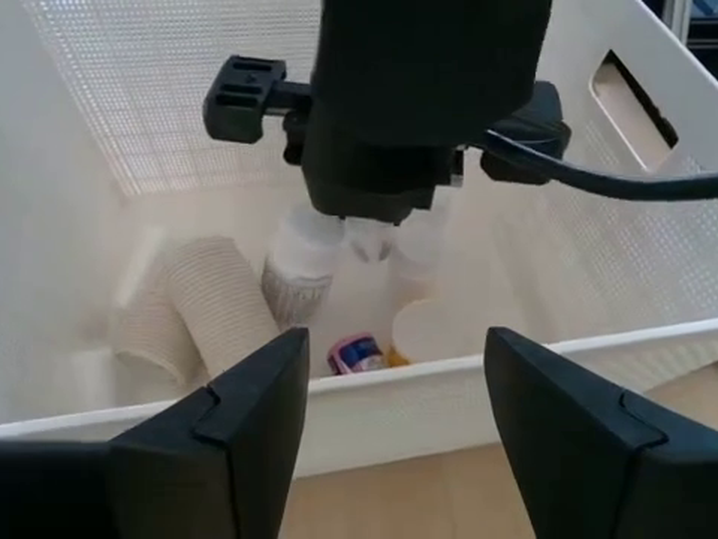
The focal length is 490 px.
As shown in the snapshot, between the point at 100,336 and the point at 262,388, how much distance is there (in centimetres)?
32.0

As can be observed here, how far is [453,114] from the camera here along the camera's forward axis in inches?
5.93

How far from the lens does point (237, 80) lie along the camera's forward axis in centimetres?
26.1

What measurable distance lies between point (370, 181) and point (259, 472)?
15.4 centimetres

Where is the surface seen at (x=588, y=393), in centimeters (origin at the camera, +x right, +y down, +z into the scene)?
(3.6, 1.9, 7.5)

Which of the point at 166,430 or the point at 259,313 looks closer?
the point at 166,430

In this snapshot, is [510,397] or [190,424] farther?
[510,397]

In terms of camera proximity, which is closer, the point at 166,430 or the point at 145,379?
the point at 166,430

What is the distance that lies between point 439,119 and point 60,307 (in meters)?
0.28

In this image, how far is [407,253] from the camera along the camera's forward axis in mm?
411

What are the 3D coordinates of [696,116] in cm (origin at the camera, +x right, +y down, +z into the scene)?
(16.2, -7.3, 23.4)

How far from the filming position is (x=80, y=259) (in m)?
0.34

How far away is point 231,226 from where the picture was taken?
41.7 cm

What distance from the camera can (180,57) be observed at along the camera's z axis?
0.32 meters

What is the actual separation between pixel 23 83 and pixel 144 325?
0.17m

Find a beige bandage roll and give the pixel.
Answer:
(187,306)

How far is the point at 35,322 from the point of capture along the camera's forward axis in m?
0.28

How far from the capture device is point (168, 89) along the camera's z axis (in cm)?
34.1
